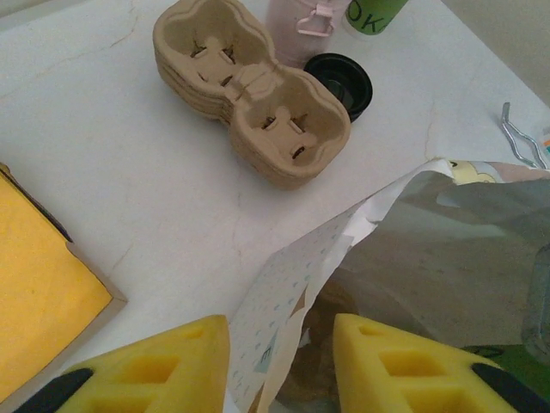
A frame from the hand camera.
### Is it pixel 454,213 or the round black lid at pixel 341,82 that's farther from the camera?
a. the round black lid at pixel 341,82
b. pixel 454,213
a

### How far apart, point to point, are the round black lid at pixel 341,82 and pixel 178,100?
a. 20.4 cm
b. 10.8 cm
a

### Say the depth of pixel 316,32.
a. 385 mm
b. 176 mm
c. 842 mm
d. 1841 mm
a

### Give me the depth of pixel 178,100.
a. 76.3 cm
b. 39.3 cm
b

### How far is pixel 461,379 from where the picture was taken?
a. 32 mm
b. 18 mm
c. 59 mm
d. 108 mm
c

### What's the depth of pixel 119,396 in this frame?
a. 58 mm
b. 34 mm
a

